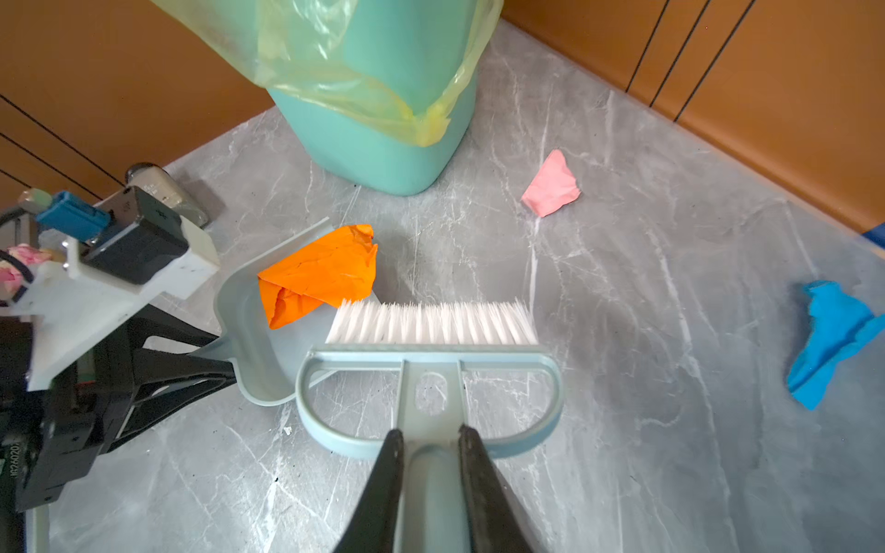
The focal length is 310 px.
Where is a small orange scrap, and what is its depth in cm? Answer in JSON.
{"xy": [327, 273], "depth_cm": 24.7}
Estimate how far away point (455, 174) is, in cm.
36.8
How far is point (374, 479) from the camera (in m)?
0.066
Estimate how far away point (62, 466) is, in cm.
15.1
